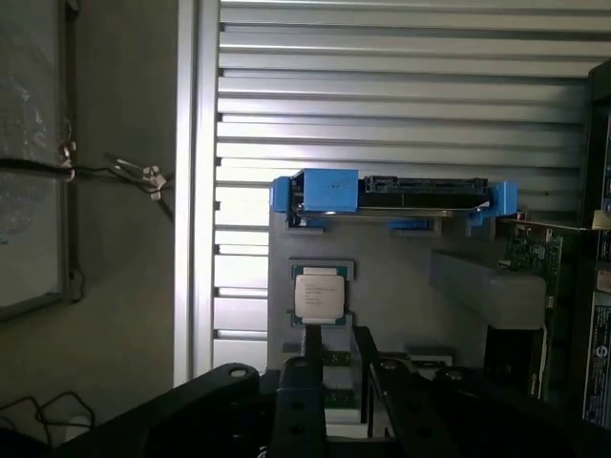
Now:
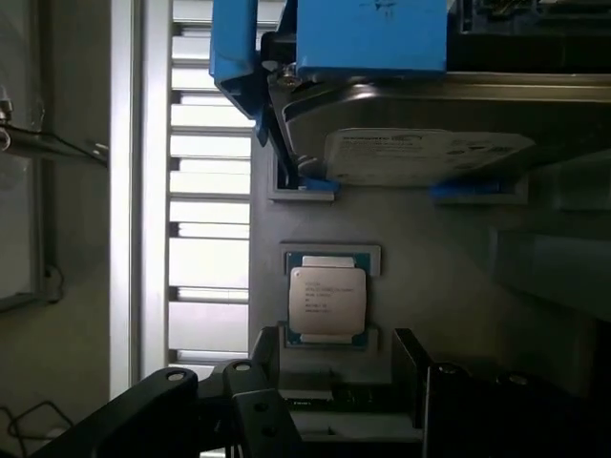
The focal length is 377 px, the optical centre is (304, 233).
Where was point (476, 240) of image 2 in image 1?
[417, 257]
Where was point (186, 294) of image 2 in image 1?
[225, 292]
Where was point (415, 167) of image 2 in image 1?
[368, 219]
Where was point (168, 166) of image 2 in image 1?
[214, 207]
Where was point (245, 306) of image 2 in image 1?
[265, 300]
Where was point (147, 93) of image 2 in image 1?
[200, 158]
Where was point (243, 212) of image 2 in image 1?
[265, 238]
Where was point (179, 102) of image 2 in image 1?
[221, 165]
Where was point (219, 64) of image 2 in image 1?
[275, 207]
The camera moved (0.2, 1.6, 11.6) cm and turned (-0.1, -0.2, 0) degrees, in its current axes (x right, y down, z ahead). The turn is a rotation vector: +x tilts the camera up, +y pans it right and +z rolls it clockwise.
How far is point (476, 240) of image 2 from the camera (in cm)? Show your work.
Match in image 1: (417, 257)
Lens distortion: small
With the camera's turn undone = (417, 257) rotated by (0.1, 0.2, 0) degrees = (418, 256)
Disparity in x = 418 - 476 = -58 px
Pixels from centre = 418 - 304 = 114 px
Depth = (focal length × move right - pixels from centre × move ahead) / disparity = (377 × 0.2 - 114 × 11.6) / (-58) = (75.4 - 1322.4) / (-58) = -1247 / (-58) = 21.5 cm
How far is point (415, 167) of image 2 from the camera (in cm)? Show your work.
Match in image 1: (368, 219)
Lens distortion: small
With the camera's turn undone = (368, 219) rotated by (0.1, 0.2, 0) degrees = (369, 218)
Disparity in y = 218 - 167 = 51 px
Pixels from centre = 218 - 233 = -15 px
Depth = (focal length × move down - pixels from centre × move ahead) / disparity = (377 × 1.6 - (-15) × 11.6) / 51 = (603.2 - (-174)) / 51 = 777.2 / 51 = 15.2 cm
